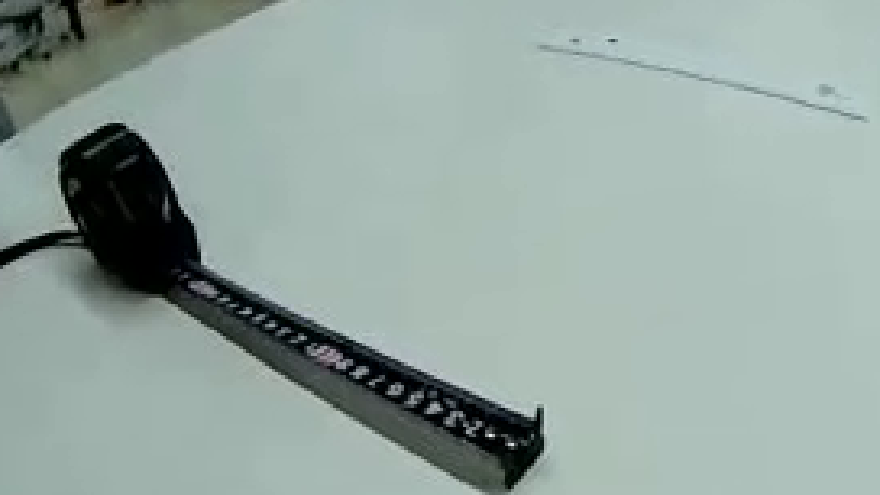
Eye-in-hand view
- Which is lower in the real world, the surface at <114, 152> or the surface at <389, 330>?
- The surface at <389, 330>.
